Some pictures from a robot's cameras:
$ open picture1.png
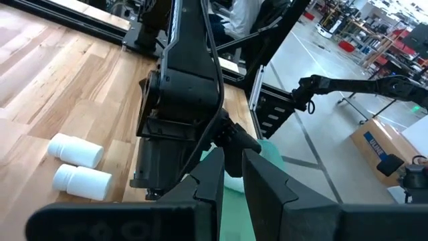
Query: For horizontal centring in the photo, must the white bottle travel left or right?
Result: Right.
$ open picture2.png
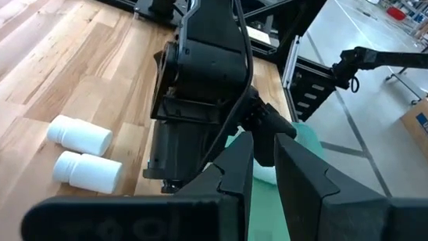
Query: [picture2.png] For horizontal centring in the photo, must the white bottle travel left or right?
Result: Right.
